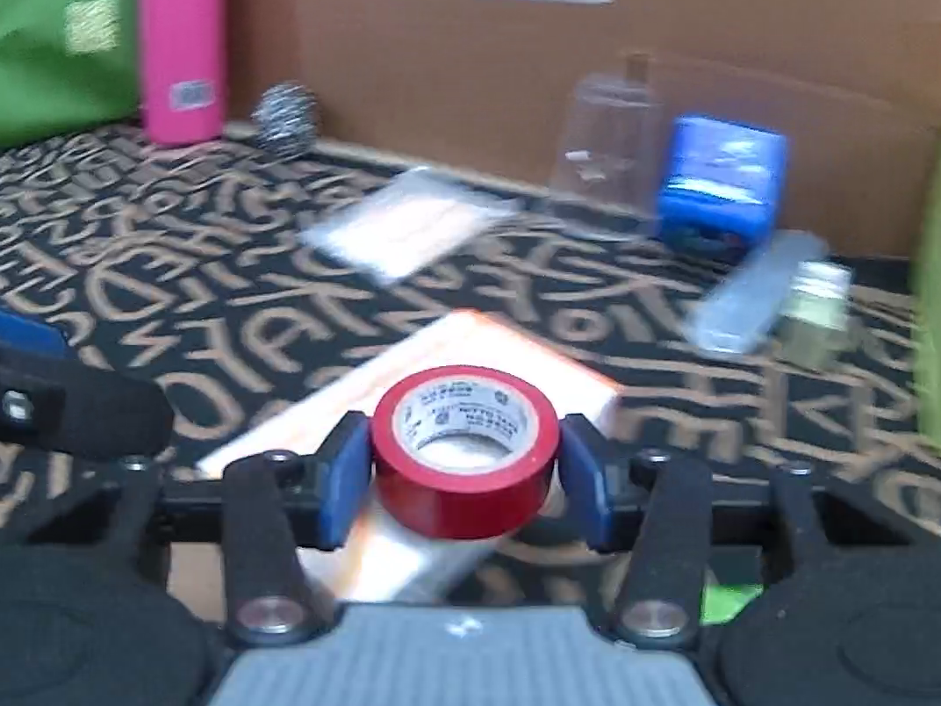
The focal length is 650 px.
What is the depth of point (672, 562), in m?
0.065
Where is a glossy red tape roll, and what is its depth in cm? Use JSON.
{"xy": [452, 493], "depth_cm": 11.3}
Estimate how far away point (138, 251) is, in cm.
30.9
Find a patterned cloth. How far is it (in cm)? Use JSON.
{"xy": [169, 263], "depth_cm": 29.9}
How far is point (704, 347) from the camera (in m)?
0.252
